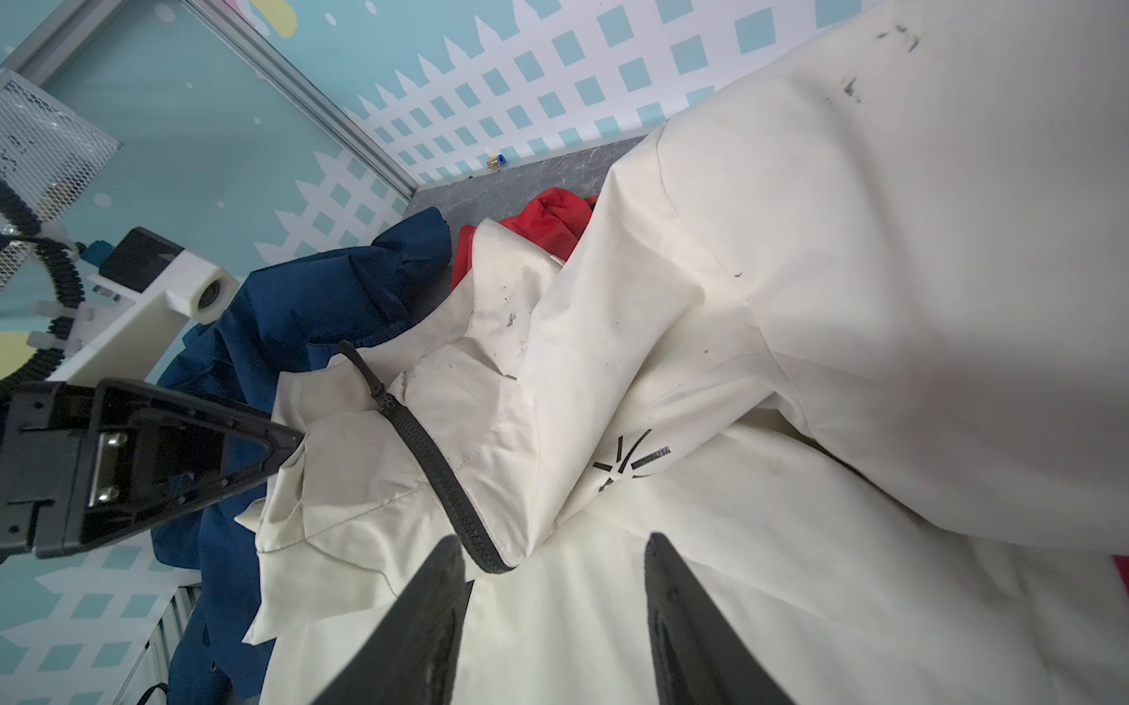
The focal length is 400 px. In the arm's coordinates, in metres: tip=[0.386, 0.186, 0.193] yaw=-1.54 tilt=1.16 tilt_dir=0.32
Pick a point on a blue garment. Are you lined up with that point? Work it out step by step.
Blue garment: at (311, 302)
Where the gripper would land, going straight down: (707, 602)
Offset right in the image: about -0.350 m
Offset up in the image: about 0.269 m
Image right, in the arm's axes = (cos(yaw), sin(yaw)) = (cos(-1.54), sin(-1.54)) = (0.031, -1.000)
Image up, in the arm's axes = (-sin(yaw), cos(yaw)) = (1.000, 0.031)
Move = offset right * image right + offset up * image up = -0.350 * (0.031, -1.000) + 0.269 * (1.000, 0.031) = (0.258, 0.358) m
New position = tip + move = (0.386, 0.186) + (0.258, 0.358) = (0.644, 0.544) m
Distance to move = sqrt(0.258^2 + 0.358^2) = 0.441 m
Lined up (within 0.02 m)? 0.441 >= 0.02, so no
